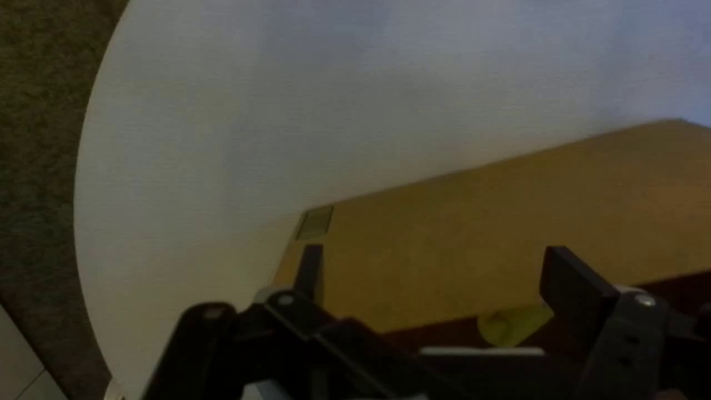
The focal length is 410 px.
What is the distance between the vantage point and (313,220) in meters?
0.505

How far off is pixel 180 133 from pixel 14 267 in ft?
5.057

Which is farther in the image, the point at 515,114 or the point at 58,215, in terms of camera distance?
the point at 58,215

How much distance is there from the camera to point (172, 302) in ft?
2.047

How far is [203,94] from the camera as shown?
493mm

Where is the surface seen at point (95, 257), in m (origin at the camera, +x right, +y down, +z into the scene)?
(-0.386, 0.082, 0.601)

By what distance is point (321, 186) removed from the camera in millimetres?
531

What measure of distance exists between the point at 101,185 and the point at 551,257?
22.87 inches

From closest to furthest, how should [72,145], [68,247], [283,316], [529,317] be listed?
[283,316] → [529,317] → [72,145] → [68,247]

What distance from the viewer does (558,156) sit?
0.462 m

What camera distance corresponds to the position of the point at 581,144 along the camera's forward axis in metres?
0.475

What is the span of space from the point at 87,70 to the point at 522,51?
4.247 ft

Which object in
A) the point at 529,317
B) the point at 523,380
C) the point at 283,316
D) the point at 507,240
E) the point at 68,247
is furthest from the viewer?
the point at 68,247

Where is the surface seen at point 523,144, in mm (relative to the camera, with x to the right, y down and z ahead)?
(200, -69, 492)

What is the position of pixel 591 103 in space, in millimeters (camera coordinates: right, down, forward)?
(268, -114, 467)

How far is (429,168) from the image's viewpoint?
51.2cm

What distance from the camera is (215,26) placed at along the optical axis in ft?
1.511

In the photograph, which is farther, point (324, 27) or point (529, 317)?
point (529, 317)

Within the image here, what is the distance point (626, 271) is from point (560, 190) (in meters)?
0.136

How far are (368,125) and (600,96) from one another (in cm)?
26.5

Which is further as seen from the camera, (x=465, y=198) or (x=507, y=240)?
(x=465, y=198)

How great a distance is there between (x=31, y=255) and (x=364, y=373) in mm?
1908

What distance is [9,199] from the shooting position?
1.442 meters
